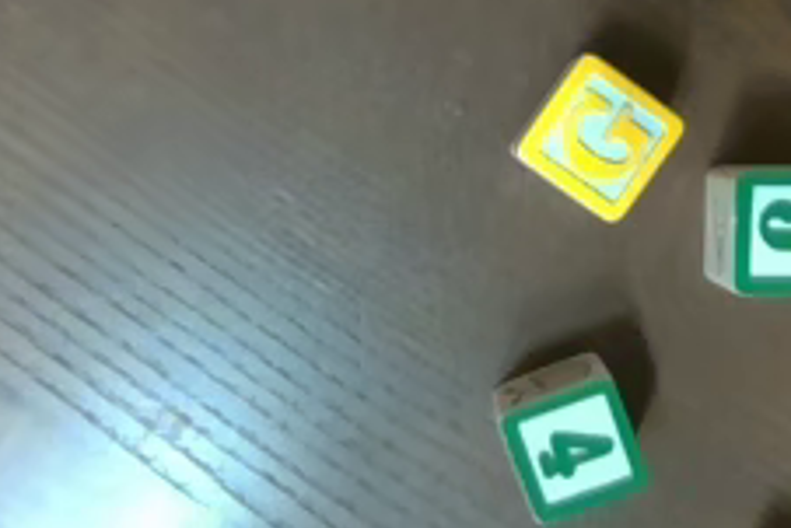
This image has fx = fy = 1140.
the yellow block at [600, 138], width
=> Roughly 1.2 inches
